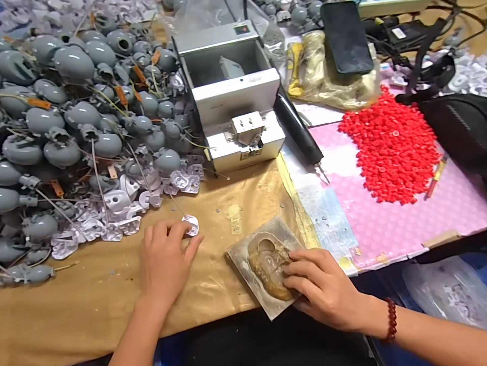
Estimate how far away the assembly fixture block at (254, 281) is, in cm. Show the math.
Endpoints: (248, 235), (293, 302)
True span: about 12.5 cm
Apparent span = sqrt((293 - 248)^2 + (302 - 235)^2) = 81 px
Focal length: about 220 px
Depth = focal length * true span / apparent span = 220 * 12.5 / 81 = 34.0 cm
